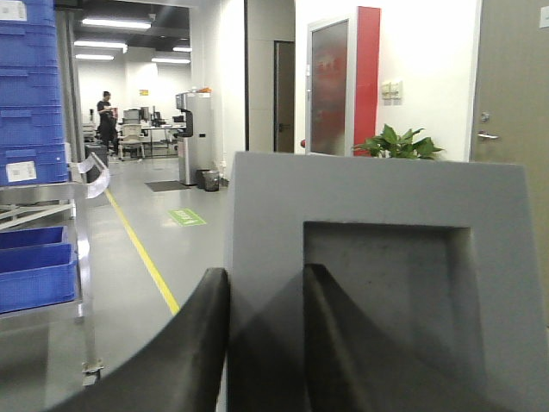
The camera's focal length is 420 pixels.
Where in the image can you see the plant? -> (397, 142)
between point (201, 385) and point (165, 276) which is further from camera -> point (165, 276)
